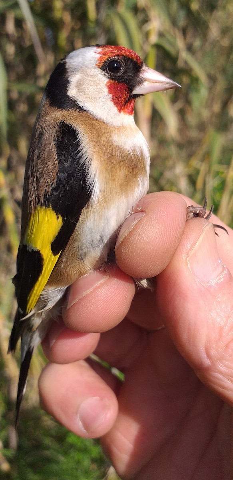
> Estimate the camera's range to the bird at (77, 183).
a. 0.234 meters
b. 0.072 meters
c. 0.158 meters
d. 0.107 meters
d
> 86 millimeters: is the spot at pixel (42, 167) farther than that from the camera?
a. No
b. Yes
b
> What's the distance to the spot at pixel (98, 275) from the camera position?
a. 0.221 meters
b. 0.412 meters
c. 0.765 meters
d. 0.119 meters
d
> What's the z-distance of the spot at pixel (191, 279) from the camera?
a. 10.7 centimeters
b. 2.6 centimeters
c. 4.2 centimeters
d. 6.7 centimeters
a
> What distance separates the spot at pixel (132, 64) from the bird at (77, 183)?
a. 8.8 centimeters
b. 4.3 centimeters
b
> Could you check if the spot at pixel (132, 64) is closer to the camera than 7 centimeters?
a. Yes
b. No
b
